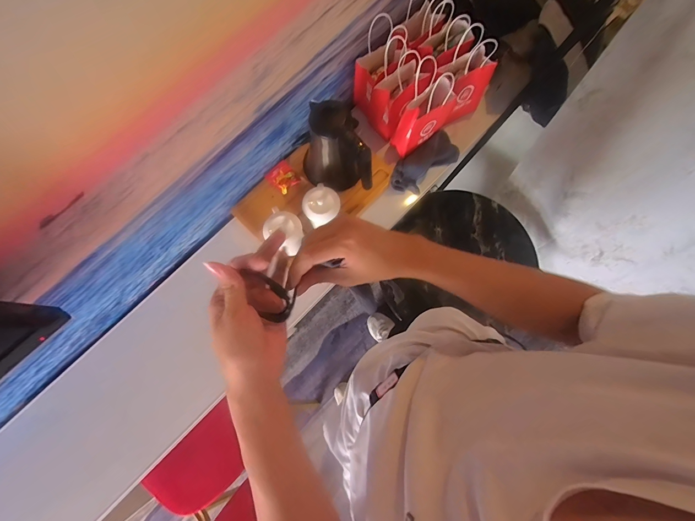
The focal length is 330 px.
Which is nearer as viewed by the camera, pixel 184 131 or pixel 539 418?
pixel 539 418

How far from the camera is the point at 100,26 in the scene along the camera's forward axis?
427 mm

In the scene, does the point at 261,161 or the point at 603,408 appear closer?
the point at 603,408

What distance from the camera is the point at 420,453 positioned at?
30.8 centimetres

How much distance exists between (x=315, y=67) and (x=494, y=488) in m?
0.743

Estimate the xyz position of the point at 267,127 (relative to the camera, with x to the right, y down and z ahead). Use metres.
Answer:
(-0.170, -0.285, 0.696)

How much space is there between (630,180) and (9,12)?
3.609ft

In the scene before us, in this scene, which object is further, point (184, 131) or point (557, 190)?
point (557, 190)

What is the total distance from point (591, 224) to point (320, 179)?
2.365 ft

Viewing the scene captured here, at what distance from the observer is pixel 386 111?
0.777 meters

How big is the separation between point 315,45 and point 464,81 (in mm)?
370

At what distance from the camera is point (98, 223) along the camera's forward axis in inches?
21.38

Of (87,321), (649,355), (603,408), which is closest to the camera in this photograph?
(603,408)

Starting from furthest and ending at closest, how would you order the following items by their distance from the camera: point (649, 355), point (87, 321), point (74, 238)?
point (87, 321) → point (74, 238) → point (649, 355)

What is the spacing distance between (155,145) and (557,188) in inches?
37.85

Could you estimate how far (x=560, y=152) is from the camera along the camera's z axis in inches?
32.37

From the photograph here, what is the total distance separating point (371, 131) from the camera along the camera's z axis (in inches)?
33.99

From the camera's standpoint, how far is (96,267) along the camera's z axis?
0.608 meters

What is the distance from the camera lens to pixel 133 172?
1.731 feet

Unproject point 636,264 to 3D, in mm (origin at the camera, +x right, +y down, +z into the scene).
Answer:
(769, 10, 864)

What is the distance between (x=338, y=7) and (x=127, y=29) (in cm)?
36.7

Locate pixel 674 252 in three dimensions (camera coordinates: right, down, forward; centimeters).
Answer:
(80.0, -2.0, 79.4)

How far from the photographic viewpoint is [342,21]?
0.648 meters
